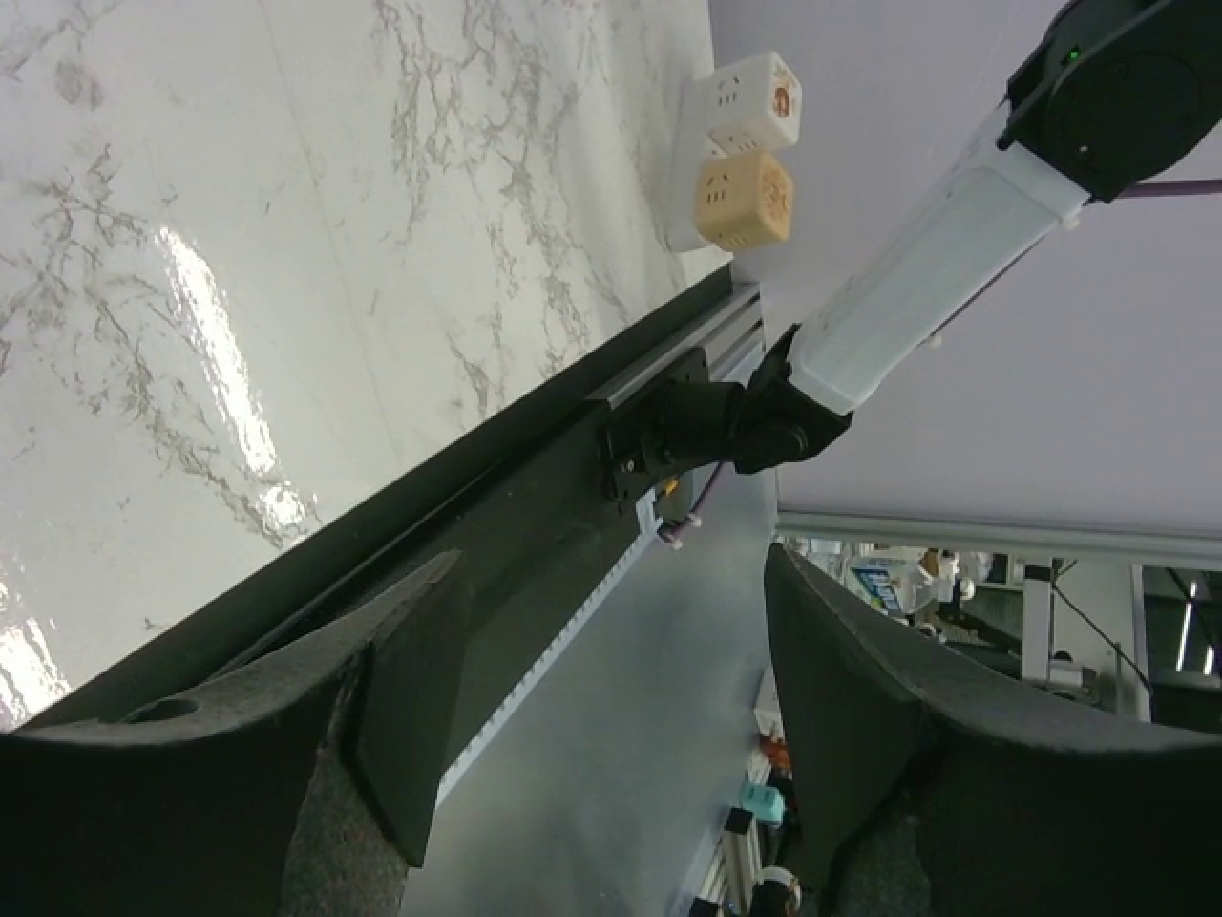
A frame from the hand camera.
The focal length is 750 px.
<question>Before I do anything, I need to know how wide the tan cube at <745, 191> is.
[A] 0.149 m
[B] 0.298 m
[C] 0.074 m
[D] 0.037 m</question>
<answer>C</answer>
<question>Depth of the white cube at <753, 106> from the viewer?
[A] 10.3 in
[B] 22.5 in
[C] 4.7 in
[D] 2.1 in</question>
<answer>B</answer>
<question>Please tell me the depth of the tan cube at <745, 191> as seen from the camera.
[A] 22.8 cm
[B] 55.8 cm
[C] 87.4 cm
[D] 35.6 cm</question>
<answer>B</answer>
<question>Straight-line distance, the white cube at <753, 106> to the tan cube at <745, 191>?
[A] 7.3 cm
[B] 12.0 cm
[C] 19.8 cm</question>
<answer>A</answer>
